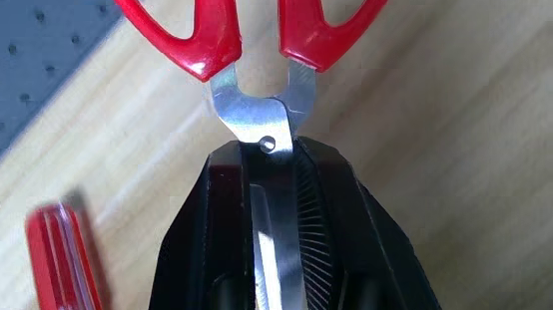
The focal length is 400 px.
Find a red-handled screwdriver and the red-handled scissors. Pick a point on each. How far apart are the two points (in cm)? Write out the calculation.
Red-handled screwdriver: at (70, 308), depth ≈ 17.7 cm
Red-handled scissors: at (268, 122), depth ≈ 9.2 cm
Offset in the image plane ≈ 11.9 cm
Depth offset = 17.7 − 9.2 = 8.5 cm
Straight-line distance = √(offset in the image plane² + depth offset²) = √(11.9² + 8.5²) = 14.6 cm
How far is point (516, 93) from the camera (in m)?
0.126
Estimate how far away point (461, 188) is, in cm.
12.4
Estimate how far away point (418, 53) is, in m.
0.147
